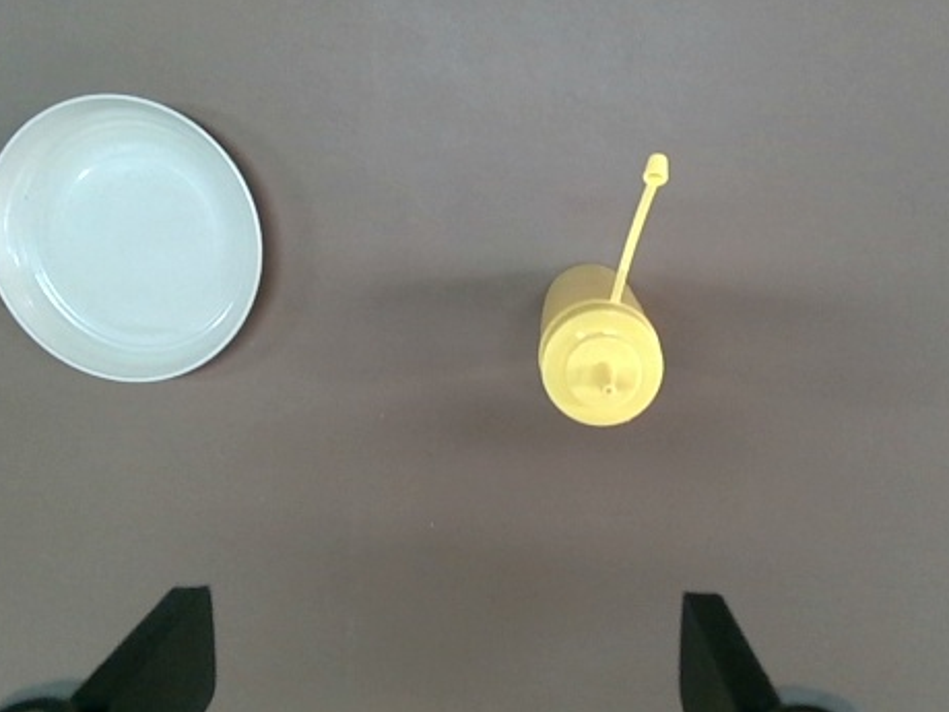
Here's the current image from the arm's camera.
How far forward until the jaws are level with the yellow bottle? Reply in plain English.
Answer:
Around 235 mm forward.
Does aligning the hand with the yellow bottle involve moving right?
Answer:
yes
how far up or down should you move the gripper, in its own frame, to line up on the yellow bottle? Reply in plain English.
Answer:
Offset is 18 mm up.
